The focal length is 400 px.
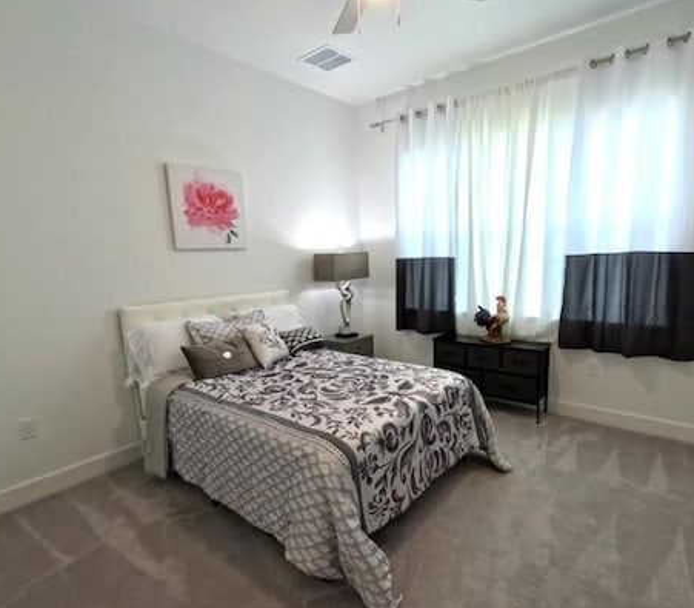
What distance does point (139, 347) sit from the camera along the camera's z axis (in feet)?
8.62

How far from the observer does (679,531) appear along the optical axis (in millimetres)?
1727

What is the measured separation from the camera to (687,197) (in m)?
2.35

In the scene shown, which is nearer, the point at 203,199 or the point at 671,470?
the point at 671,470

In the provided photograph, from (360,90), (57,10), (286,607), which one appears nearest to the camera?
(286,607)

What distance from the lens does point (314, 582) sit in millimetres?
1626

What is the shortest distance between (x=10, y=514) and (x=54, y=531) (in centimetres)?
39

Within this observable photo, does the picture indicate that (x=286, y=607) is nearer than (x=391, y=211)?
Yes

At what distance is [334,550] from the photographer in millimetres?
1551

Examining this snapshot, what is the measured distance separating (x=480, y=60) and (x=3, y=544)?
4307 millimetres

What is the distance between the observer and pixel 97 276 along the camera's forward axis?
2.62 m

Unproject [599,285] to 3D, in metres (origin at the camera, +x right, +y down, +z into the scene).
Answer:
(1.81, -0.12, 2.70)

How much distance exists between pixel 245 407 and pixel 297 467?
539mm

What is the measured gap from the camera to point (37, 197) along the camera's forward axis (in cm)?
239

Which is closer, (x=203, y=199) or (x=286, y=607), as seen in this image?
(x=286, y=607)

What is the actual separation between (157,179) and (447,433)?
252cm

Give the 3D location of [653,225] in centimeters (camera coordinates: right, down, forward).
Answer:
(202, -51, 248)

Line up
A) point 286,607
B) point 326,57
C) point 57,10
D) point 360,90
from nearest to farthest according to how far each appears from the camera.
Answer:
point 286,607, point 57,10, point 326,57, point 360,90

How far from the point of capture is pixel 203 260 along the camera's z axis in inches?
123

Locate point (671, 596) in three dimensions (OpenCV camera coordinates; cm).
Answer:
(126, 113, 140)

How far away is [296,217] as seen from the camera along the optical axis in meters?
3.75

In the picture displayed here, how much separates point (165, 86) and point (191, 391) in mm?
2082

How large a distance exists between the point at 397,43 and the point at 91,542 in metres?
3.58
